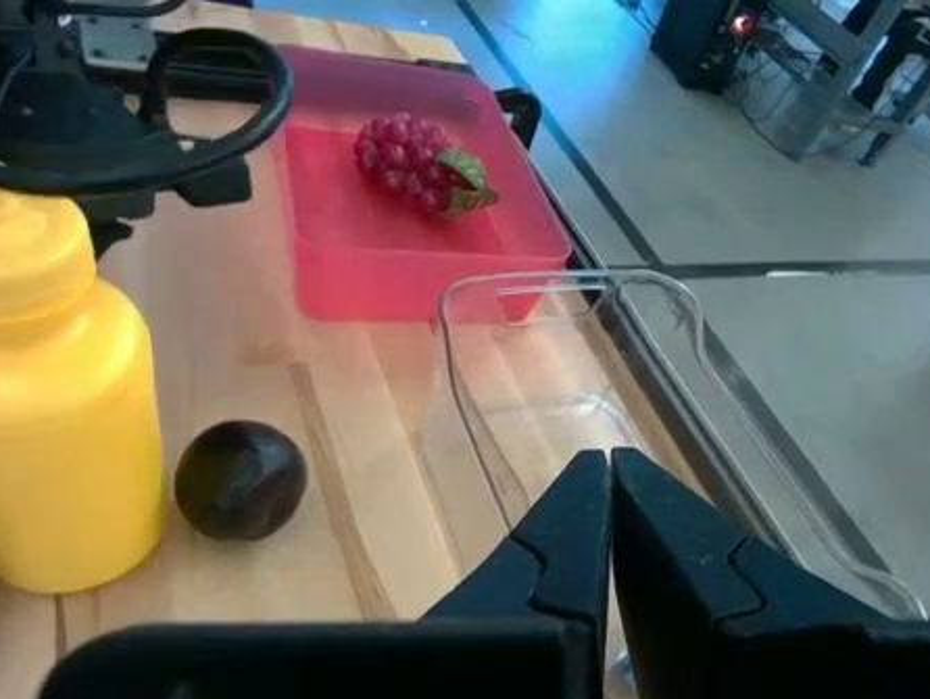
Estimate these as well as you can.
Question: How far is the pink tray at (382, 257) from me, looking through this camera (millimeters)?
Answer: 416

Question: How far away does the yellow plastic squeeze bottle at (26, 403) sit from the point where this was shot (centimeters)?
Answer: 21.7

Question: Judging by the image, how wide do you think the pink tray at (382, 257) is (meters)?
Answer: 0.199

